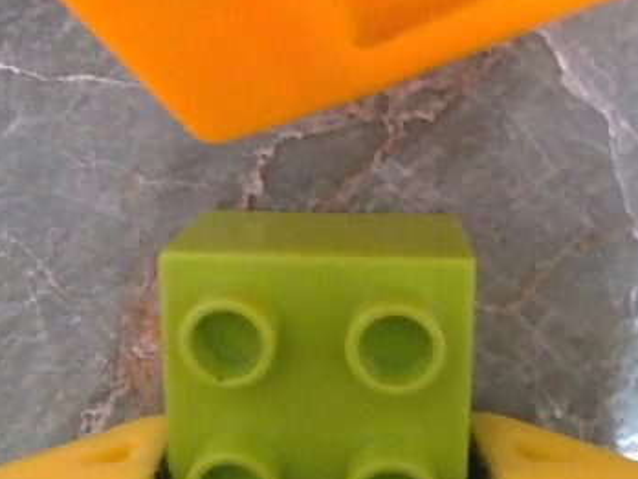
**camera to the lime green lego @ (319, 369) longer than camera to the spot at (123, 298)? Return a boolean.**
False

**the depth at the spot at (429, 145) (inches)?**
About 3 in

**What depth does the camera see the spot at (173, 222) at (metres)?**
About 0.09 m

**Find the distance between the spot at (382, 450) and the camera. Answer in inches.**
About 3 in

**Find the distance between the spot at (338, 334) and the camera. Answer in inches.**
About 3 in

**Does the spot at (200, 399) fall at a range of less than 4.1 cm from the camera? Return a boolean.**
False

